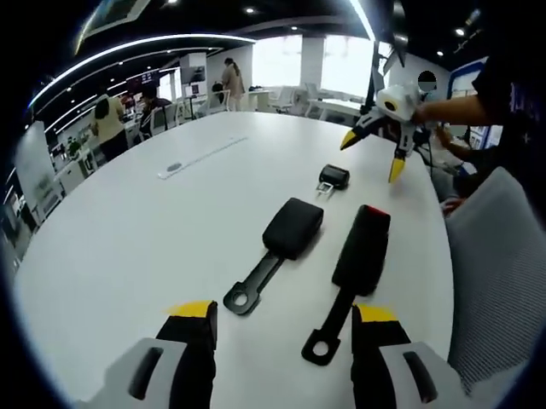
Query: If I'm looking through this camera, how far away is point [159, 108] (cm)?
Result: ~146.0 cm
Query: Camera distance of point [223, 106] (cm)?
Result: ~237.3 cm
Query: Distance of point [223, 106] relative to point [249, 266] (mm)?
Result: ~2975 mm
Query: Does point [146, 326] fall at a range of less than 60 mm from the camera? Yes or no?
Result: no
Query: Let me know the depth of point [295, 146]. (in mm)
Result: ~460 mm
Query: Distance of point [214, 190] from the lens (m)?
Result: ~0.302 m
